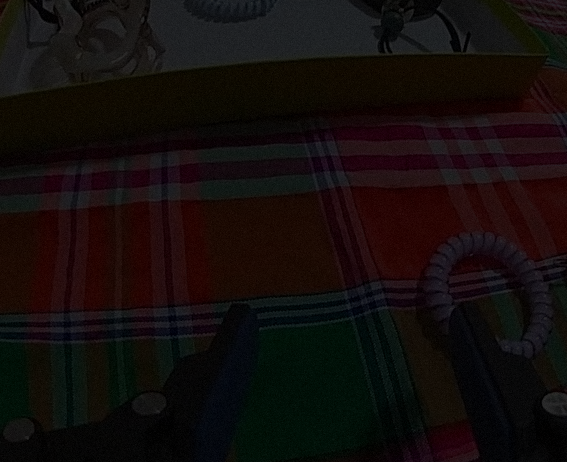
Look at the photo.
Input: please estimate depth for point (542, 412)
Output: about 7.1 cm
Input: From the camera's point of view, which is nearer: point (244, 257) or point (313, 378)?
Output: point (313, 378)
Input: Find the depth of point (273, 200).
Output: about 17.3 cm
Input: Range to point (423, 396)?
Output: about 13.6 cm
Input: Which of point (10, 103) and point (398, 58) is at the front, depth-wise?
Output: point (10, 103)
